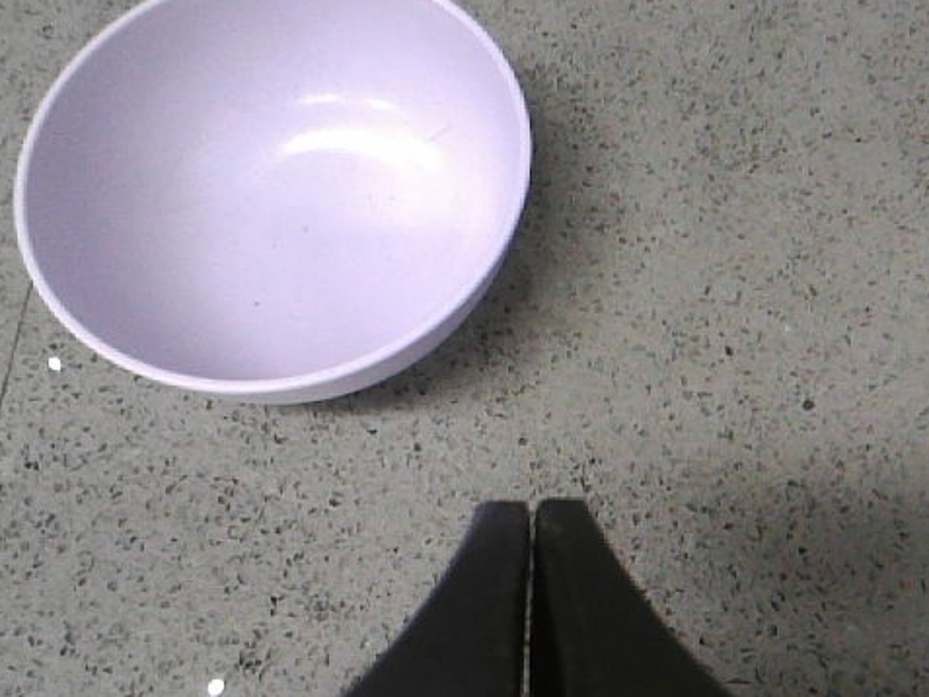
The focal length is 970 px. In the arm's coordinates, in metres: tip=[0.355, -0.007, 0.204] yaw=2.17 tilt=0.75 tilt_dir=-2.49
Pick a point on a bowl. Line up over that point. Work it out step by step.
Bowl: pixel (273, 172)
Where the gripper would land: (550, 646)
Gap right in the picture ≈ -0.087 m
Gap up in the picture ≈ 0.142 m
Picture right, in the arm's axes = (cos(yaw), sin(yaw)) = (cos(2.17), sin(2.17)) = (-0.564, 0.826)
Picture up, in the arm's axes = (-sin(yaw), cos(yaw)) = (-0.826, -0.564)
Move = gap right × picture right + gap up × picture up = -0.087 × (-0.564, 0.826) + 0.142 × (-0.826, -0.564) = (-0.068, -0.152) m
New position = tip + move = (0.355, -0.007) + (-0.068, -0.152) = (0.287, -0.159) m
Length of the move = √((-0.068)² + (-0.152)²) = 0.167 m
Lined up before the move (within 0.02 m)? 0.167 ≥ 0.02, so no
